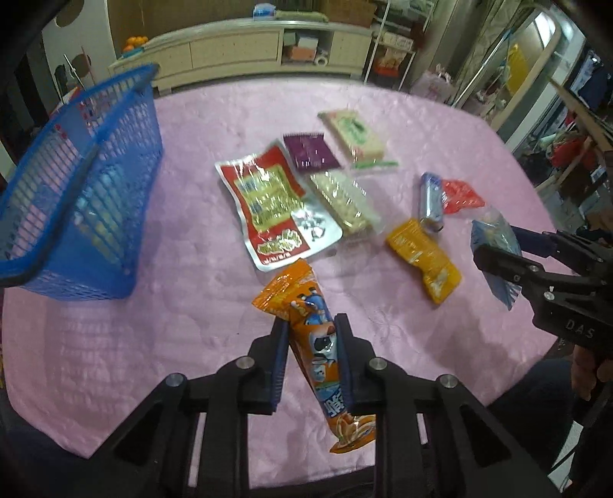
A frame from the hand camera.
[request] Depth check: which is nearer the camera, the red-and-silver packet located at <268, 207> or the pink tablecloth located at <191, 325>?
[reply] the pink tablecloth
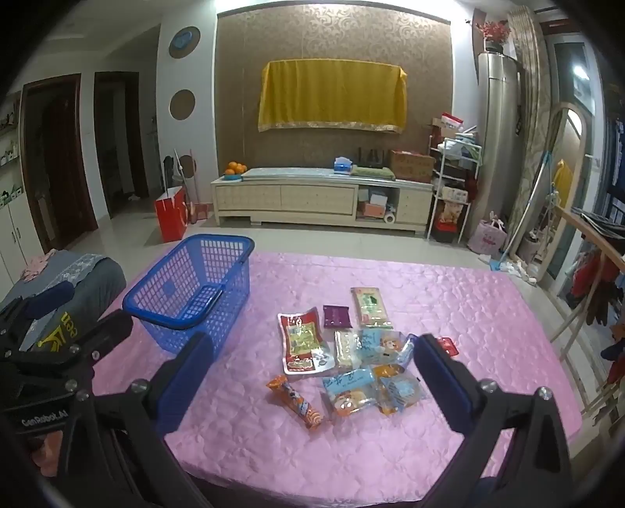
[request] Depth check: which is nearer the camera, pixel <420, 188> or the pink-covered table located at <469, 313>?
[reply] the pink-covered table located at <469, 313>
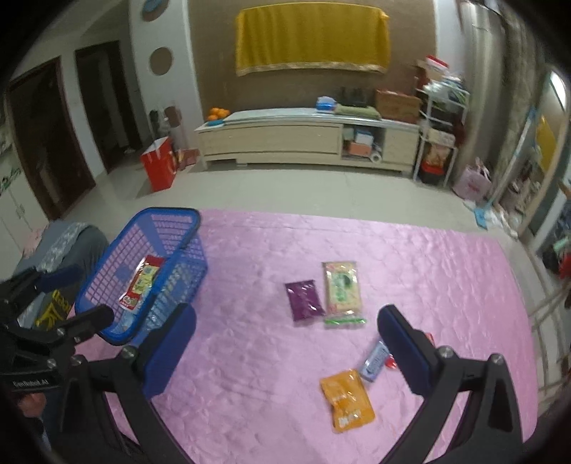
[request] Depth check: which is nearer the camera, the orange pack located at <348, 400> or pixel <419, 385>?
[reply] pixel <419, 385>
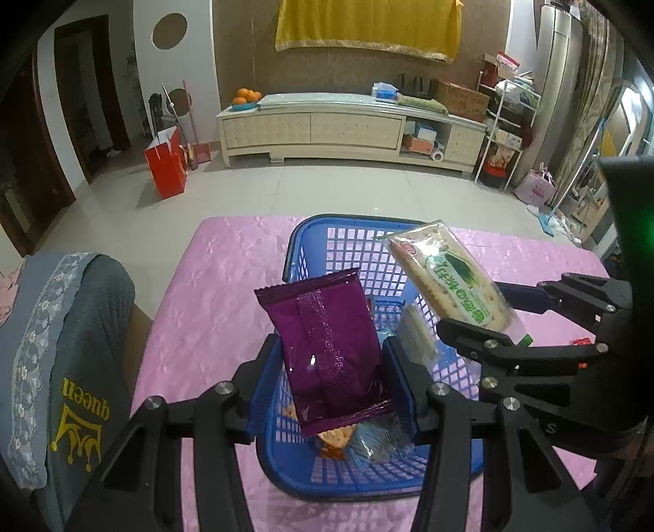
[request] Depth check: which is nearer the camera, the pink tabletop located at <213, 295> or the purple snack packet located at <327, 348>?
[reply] the purple snack packet
